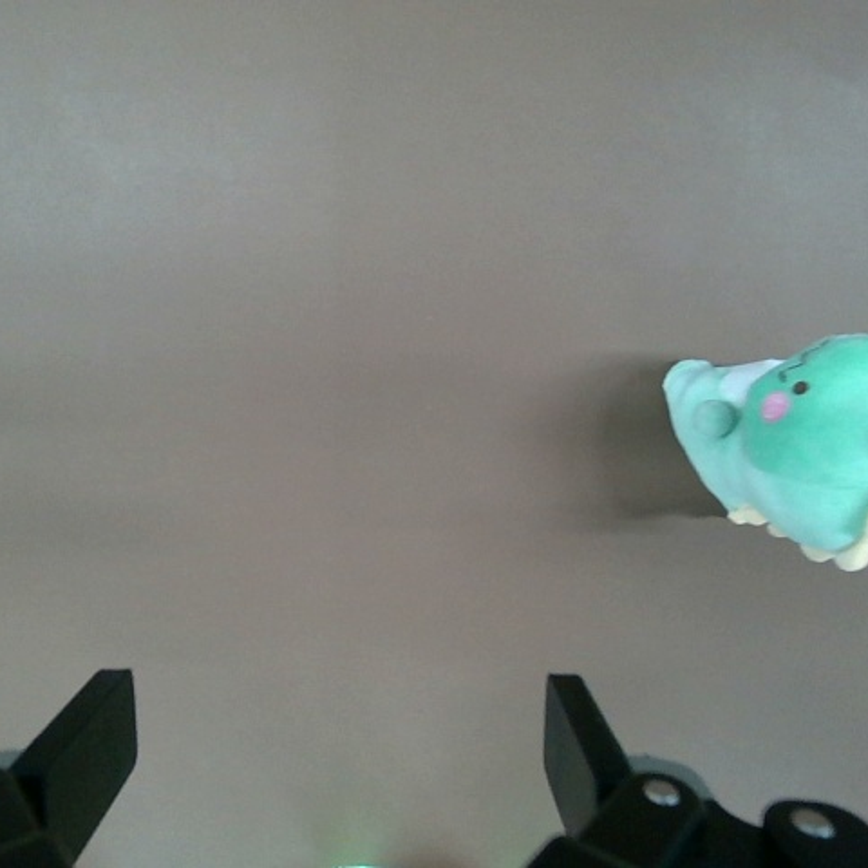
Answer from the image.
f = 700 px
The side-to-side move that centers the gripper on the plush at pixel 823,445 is 24.5 cm to the right.
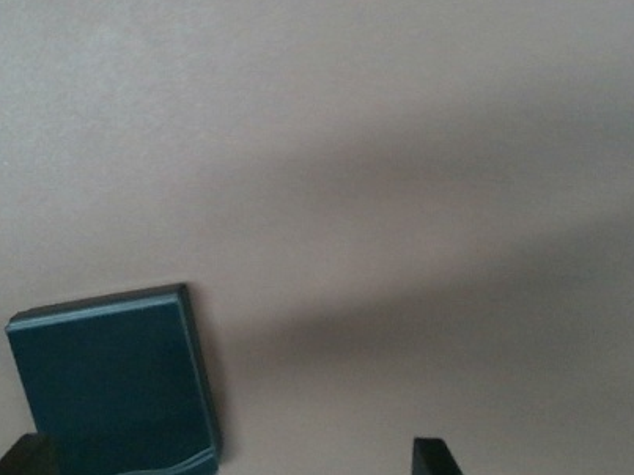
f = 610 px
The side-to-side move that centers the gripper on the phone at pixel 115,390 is 5.4 cm to the left.
